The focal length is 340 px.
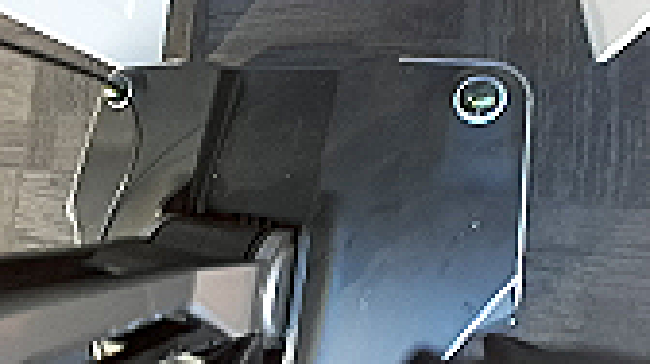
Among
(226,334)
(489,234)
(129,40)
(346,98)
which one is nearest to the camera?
(226,334)

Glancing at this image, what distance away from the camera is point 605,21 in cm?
52.7

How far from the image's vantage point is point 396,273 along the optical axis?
0.394m

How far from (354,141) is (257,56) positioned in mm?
497

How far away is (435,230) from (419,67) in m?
0.209

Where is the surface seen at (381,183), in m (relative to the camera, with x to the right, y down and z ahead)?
(0.081, -0.001, 0.421)

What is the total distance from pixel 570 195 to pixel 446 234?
15.12 inches

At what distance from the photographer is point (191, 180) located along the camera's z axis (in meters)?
0.501

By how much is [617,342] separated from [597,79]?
464mm

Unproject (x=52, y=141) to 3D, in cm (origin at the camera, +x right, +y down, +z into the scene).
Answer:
(-74.0, -12.3, 94.4)

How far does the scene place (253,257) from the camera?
0.350 meters

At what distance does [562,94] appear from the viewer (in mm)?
630

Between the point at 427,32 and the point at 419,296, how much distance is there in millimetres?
568

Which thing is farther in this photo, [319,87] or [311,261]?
[319,87]

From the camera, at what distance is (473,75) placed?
40.9cm

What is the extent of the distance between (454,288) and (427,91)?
0.785 ft

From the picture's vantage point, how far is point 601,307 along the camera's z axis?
22.92 inches

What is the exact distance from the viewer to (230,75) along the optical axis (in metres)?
0.551

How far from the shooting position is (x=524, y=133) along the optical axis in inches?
15.09

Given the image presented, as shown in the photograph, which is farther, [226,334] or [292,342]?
[292,342]

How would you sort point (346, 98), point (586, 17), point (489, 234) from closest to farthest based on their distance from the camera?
1. point (489, 234)
2. point (346, 98)
3. point (586, 17)

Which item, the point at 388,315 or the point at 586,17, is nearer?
the point at 388,315

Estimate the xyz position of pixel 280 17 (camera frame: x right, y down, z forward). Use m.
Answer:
(-0.085, -0.403, 0.811)
